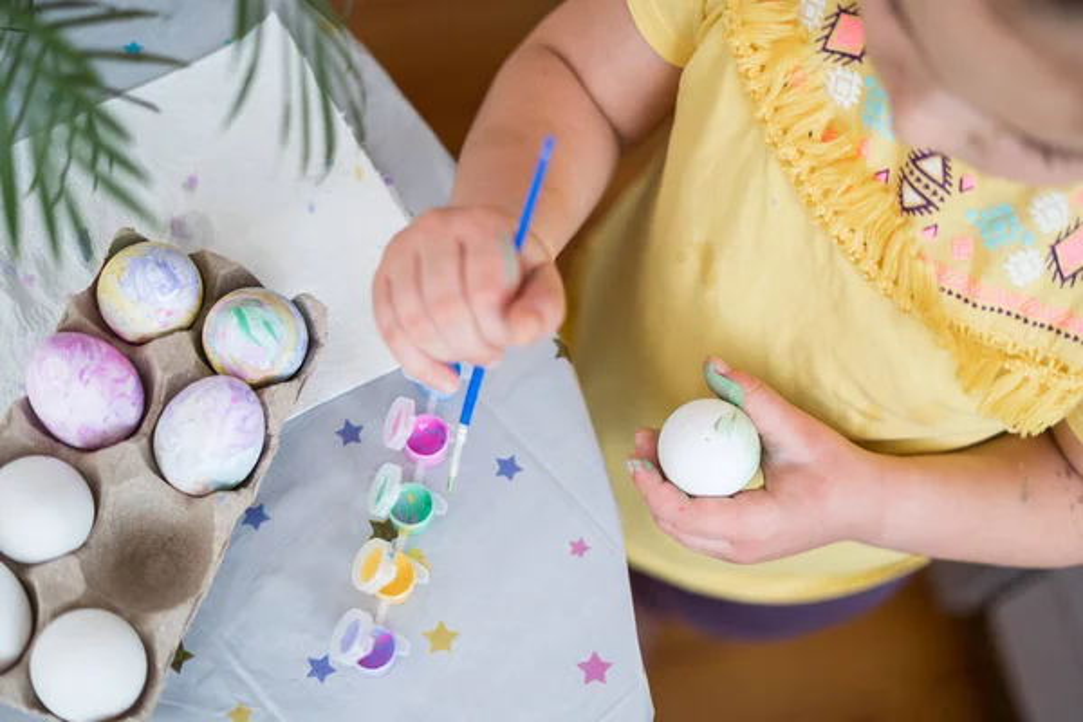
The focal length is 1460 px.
Input: Need depth of the pink dyed egg at pixel (83, 390) from the camera. Report lengths in m.
Output: 0.598
Input: Need depth of the plastic paint palette at pixel (381, 553) from the camera. Report lengths in m.
Output: 0.630
Input: Need depth of the dyed easter egg at pixel (210, 435) from the camera. Report lengths in m.
Output: 0.599
